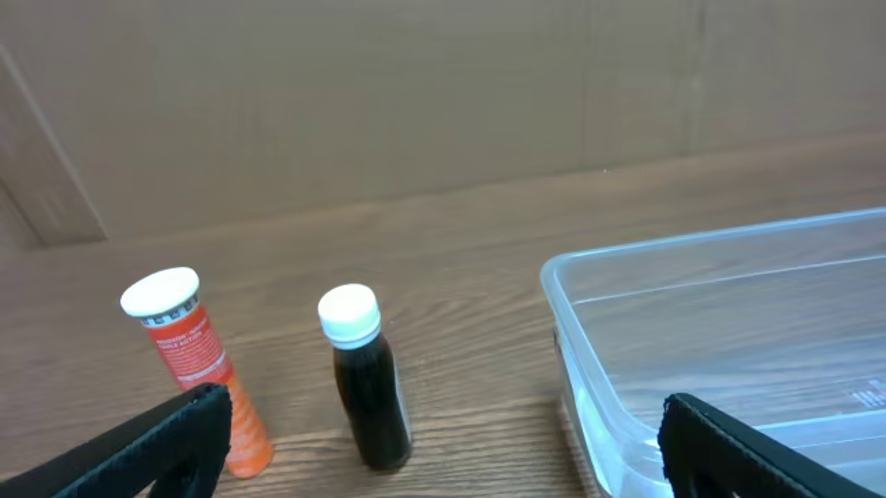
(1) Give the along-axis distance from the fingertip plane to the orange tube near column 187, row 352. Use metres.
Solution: 0.104 m
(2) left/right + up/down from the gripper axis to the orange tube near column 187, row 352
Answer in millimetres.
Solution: 126 mm left, then 69 mm down
